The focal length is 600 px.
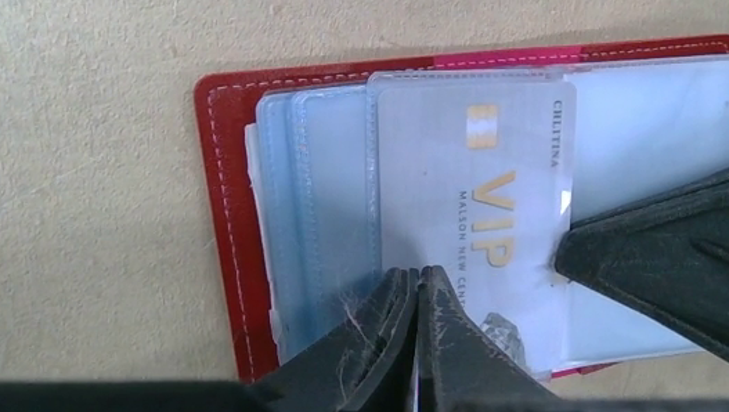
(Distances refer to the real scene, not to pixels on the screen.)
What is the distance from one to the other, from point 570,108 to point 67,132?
0.12 m

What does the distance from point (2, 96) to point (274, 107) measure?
5.3 centimetres

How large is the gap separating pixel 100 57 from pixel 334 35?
0.165 ft

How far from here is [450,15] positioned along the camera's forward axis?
151 mm

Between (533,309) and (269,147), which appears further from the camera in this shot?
(533,309)

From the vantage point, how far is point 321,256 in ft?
0.48

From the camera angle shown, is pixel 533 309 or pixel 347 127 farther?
pixel 533 309

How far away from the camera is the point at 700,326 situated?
14.3 centimetres

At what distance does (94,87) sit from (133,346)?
2.38 inches

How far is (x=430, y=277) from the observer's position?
0.428ft

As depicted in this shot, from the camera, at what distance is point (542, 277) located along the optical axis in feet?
0.54

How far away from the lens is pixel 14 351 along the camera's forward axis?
142 millimetres

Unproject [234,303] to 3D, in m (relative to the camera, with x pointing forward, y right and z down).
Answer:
(0.153, -0.031, 0.024)

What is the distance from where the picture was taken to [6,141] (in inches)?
5.16

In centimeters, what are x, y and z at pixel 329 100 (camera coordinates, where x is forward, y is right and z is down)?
(13.6, -0.7, -2.4)

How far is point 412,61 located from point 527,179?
4.3 cm

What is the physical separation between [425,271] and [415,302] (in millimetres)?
20

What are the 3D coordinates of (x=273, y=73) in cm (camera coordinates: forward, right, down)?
(14.2, -2.1, -3.1)

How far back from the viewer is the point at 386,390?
8.0 cm

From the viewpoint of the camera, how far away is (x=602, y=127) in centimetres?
15.7

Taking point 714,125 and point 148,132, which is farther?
point 714,125
